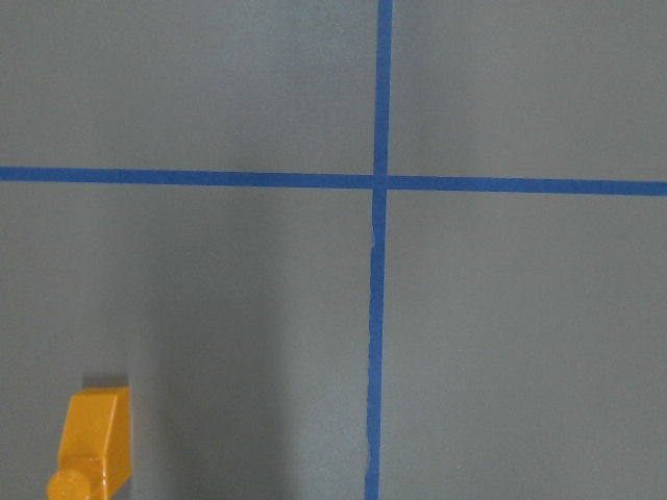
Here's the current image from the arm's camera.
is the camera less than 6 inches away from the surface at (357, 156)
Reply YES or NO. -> NO.
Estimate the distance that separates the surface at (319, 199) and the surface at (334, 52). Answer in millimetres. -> 103
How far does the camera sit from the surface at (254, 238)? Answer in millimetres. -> 338
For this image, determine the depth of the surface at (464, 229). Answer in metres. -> 0.338
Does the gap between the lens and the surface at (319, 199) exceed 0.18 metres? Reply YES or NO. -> YES.
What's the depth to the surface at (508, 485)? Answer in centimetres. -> 34.0
